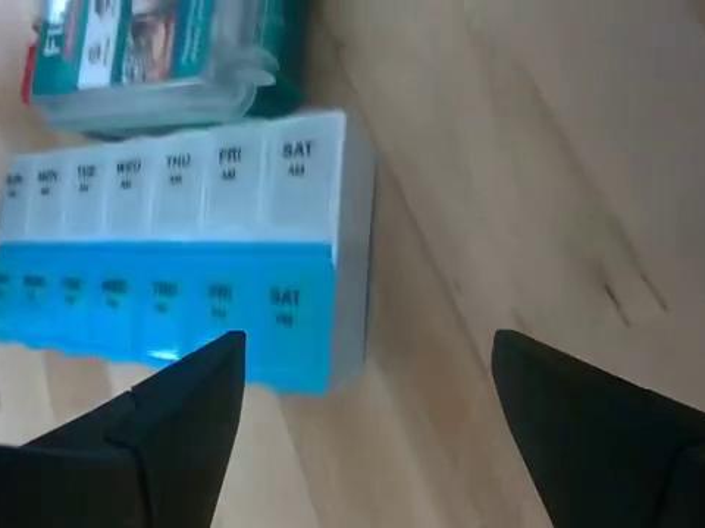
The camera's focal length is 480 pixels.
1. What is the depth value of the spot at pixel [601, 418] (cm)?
7.3 cm
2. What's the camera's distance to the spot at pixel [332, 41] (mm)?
193 mm
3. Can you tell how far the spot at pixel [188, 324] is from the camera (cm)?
16.5 cm
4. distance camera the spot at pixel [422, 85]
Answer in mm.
175 mm
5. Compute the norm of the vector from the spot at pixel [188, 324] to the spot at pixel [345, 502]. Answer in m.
0.085 m
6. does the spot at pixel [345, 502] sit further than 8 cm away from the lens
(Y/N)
Y
